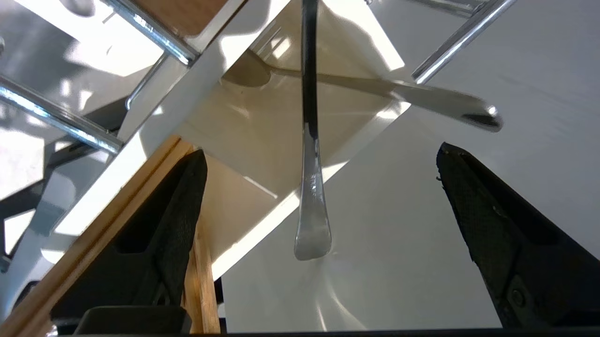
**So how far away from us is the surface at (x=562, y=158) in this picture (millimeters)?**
~124 millimeters

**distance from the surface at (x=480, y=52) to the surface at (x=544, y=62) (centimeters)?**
~3.2 centimeters

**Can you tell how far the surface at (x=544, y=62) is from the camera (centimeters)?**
~14.4 centimeters

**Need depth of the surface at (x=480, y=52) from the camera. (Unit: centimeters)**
~16.7 centimeters

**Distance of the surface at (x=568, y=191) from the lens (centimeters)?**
~11.8 centimeters

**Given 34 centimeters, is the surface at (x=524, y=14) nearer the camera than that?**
Yes

